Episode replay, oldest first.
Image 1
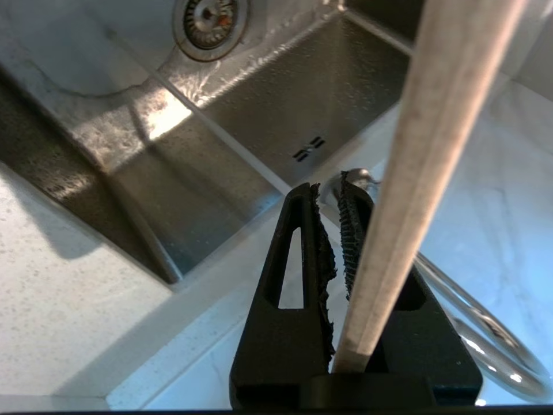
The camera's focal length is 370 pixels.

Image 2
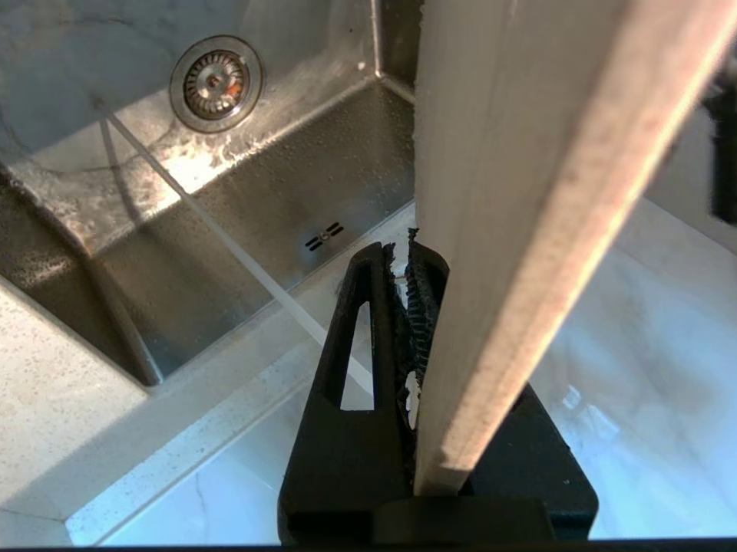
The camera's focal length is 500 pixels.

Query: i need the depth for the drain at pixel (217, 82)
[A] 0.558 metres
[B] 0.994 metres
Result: A
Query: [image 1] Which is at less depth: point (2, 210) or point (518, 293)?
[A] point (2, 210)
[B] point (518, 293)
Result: A
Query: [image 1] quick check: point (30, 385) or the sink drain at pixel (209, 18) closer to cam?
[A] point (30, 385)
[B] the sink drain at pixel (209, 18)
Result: A
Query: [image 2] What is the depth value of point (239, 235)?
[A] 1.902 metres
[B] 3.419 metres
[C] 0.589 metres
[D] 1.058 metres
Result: C
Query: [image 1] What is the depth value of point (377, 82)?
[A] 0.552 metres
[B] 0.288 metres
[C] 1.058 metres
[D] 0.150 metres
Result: A
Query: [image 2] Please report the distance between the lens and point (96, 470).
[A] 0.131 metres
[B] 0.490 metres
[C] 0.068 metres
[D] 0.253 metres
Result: B
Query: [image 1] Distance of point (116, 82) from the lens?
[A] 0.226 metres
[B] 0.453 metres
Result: B
